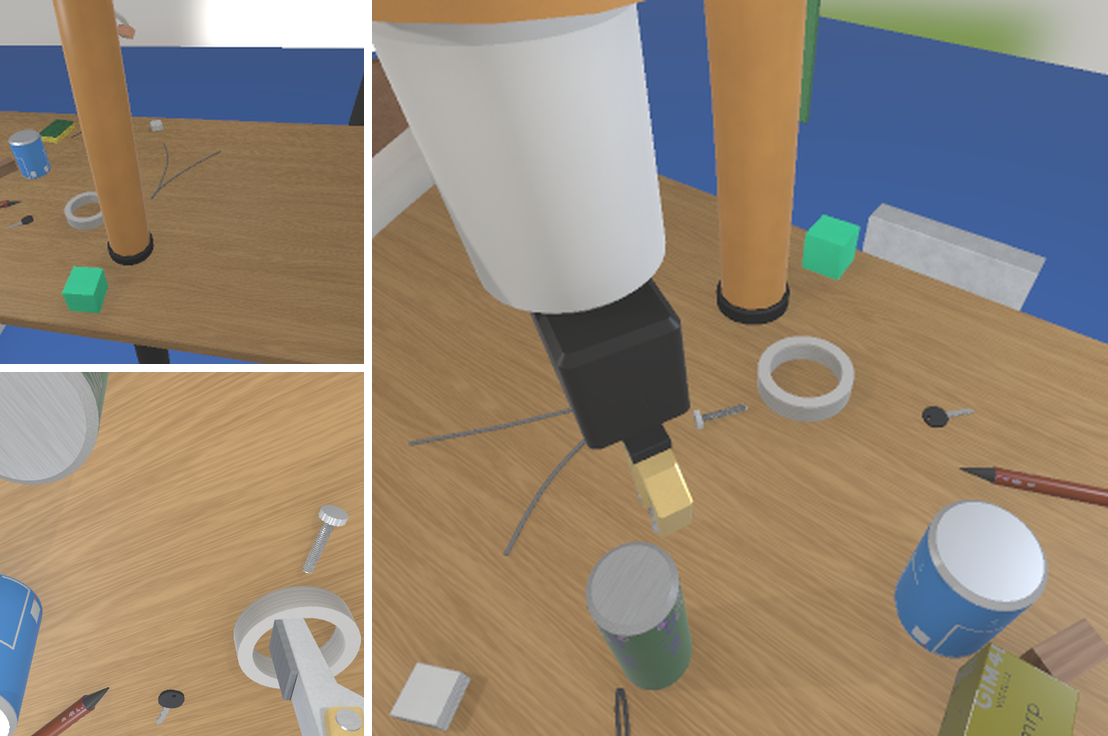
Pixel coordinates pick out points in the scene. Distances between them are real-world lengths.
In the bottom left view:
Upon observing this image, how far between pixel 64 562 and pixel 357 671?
0.292 m

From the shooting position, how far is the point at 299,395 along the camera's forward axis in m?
0.302

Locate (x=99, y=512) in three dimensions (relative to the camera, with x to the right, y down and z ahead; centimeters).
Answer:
(-5.9, -2.9, 34.2)

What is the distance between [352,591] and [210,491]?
0.154 meters

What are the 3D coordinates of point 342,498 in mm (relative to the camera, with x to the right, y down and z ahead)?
(112, -39, 349)

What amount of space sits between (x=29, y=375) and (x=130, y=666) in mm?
333

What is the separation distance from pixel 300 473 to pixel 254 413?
0.183ft

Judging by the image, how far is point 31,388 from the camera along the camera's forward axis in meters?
0.156

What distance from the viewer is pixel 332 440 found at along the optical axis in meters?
0.322

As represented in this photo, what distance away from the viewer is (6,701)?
0.298 m

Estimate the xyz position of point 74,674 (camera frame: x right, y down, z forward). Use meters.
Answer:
(-0.100, 0.112, 0.446)

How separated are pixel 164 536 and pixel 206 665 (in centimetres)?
15.1

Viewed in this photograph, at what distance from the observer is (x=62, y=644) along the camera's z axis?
0.421 meters

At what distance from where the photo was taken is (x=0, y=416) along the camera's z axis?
16.0cm

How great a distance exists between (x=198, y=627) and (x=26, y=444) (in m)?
0.279

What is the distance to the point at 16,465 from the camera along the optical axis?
171 millimetres

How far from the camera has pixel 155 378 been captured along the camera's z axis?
0.947 feet

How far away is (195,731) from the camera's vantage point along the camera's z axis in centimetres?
51.2
